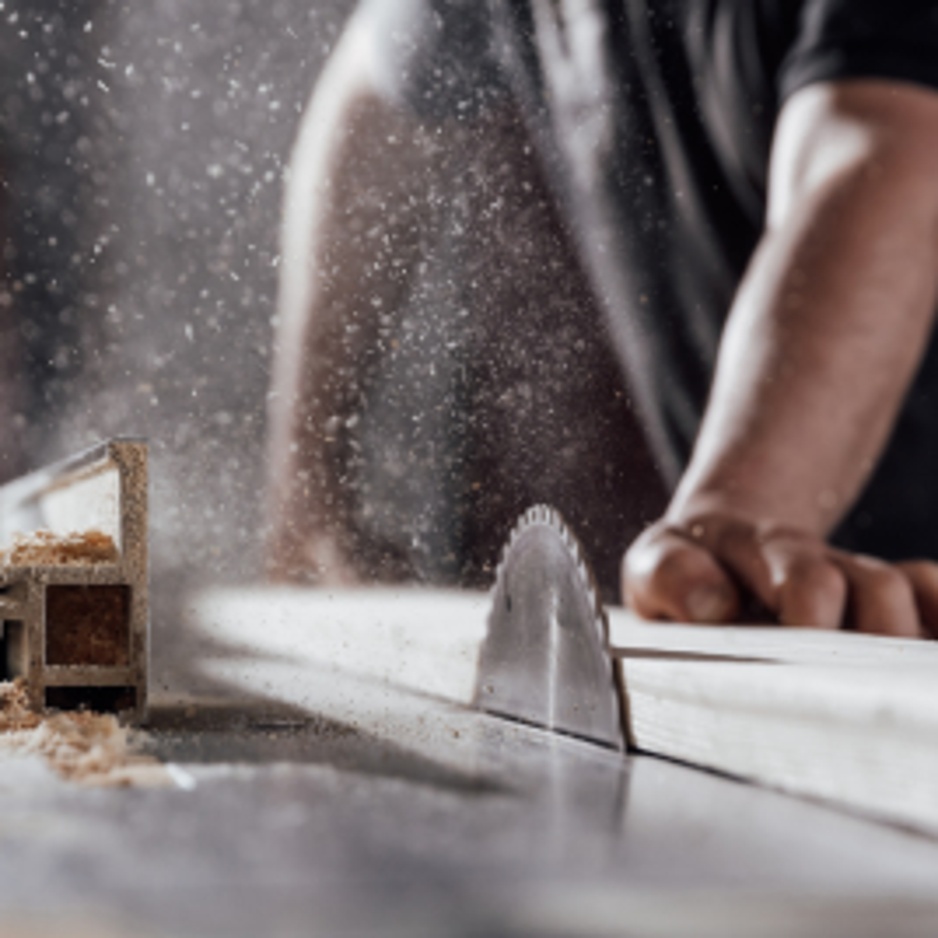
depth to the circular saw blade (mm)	944
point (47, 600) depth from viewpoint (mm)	983
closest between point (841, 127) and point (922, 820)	point (922, 820)
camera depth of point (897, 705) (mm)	749
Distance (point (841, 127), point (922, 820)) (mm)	722
